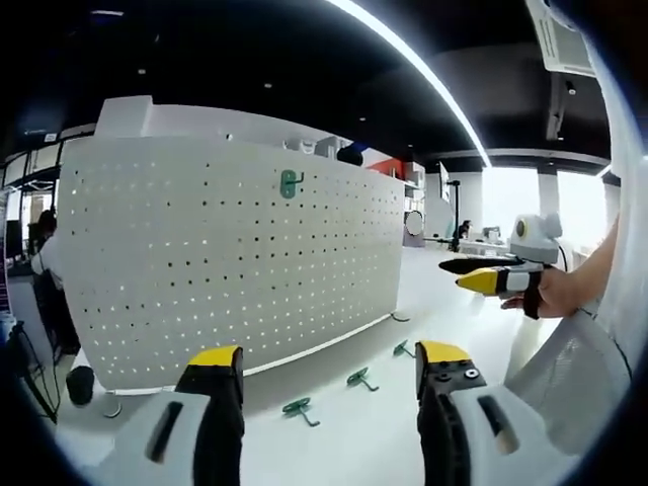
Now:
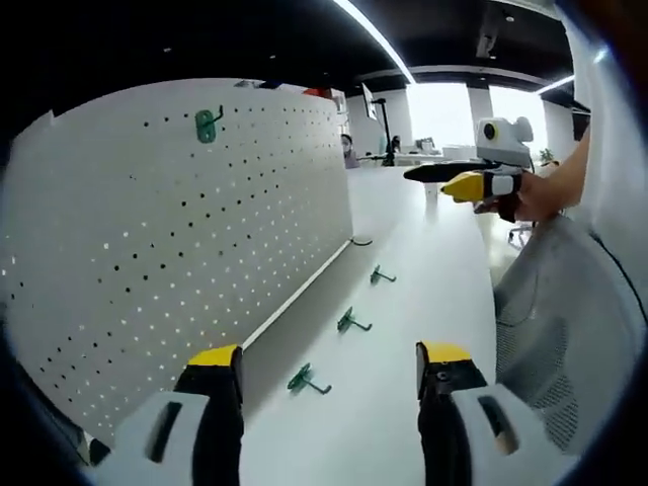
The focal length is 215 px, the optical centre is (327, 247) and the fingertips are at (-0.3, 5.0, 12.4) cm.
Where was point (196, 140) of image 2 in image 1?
[278, 193]
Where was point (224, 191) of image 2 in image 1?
[290, 240]
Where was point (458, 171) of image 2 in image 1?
[478, 266]
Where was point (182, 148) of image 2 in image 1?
[265, 196]
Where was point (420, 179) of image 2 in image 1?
[452, 270]
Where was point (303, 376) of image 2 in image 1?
[300, 407]
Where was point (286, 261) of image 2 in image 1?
[325, 314]
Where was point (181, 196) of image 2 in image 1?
[255, 233]
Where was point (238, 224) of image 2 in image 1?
[294, 270]
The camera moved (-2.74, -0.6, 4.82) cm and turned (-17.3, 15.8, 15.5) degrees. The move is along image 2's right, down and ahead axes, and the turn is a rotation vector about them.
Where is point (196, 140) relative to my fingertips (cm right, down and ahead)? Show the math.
Same point in image 1: (278, 193)
Lens distortion: too large to triangulate
Depth by eye ~ 19.4 cm
Right of the camera ~ -15.3 cm
Down from the camera ~ -12.6 cm
Offset = (right, down, depth) - fingertips = (-15.3, -12.6, 19.4) - (-0.3, 5.0, 12.4) = (-15.0, -17.6, 7.0) cm
If I closed now, would that point be between the fingertips? no
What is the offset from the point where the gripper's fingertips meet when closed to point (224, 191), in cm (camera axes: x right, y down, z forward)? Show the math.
Same point in image 1: (290, 240)
Lens distortion: too large to triangulate
Depth by eye ~ 24.4 cm
Right of the camera ~ -13.1 cm
Down from the camera ~ -7.1 cm
Offset = (right, down, depth) - fingertips = (-13.1, -7.1, 24.4) - (-0.3, 5.0, 12.4) = (-12.8, -12.1, 12.0) cm
If I closed now, would that point be between the fingertips? no
